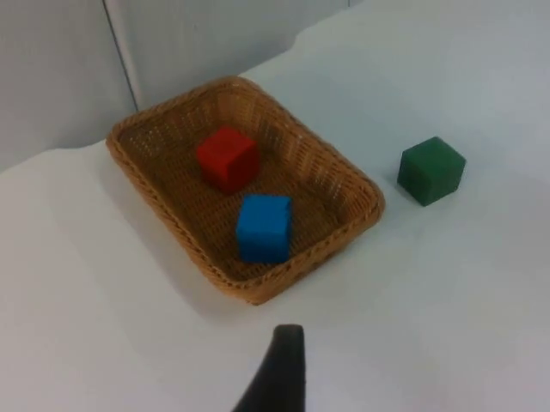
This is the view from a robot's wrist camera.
I'm trying to figure out if the green cube or pixel (483, 57) is closer to the camera. Which? Tell me briefly.
The green cube is closest.
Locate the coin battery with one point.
This photo doesn't show any coin battery.
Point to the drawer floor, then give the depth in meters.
I can't tell, because I don't see any drawer floor.
Give me the direct distance from pixel (232, 45) to pixel (142, 83). A rough figure will do. Tell me briefly.
Just about 0.15 meters.
